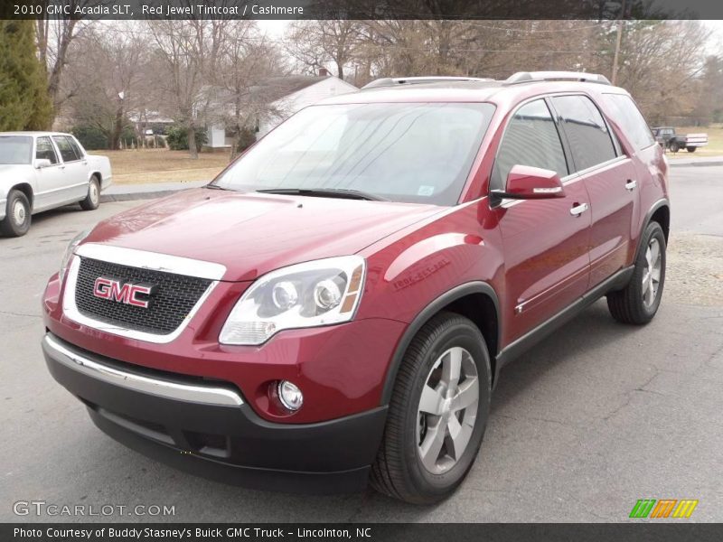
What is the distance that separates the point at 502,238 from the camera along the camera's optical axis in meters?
3.19

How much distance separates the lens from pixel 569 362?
458 centimetres

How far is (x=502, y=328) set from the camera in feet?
10.6

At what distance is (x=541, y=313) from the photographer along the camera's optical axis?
3.65 metres

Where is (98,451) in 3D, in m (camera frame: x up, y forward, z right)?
(-0.92, 3.37, -1.34)

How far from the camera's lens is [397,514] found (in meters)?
2.83

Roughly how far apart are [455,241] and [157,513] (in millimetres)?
1740

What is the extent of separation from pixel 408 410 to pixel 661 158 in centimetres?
405

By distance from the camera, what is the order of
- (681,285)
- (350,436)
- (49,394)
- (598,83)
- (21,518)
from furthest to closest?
(681,285), (598,83), (49,394), (21,518), (350,436)

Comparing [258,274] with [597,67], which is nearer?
[258,274]

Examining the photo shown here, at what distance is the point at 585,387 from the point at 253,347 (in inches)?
103

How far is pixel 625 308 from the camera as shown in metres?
5.16

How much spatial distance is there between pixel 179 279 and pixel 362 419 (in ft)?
2.82

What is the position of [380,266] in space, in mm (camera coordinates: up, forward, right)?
(19, 2512, 71)

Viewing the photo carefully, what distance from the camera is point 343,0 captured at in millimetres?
36656

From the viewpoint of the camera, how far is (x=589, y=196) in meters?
4.07

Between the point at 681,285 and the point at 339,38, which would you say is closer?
the point at 681,285

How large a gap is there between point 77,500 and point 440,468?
5.31 feet

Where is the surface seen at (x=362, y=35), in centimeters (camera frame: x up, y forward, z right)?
(1407, 3941, 8)

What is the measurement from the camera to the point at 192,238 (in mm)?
2707

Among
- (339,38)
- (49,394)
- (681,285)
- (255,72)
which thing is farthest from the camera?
(339,38)

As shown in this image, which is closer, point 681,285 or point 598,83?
point 598,83

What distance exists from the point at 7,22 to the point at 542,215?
61.8 ft
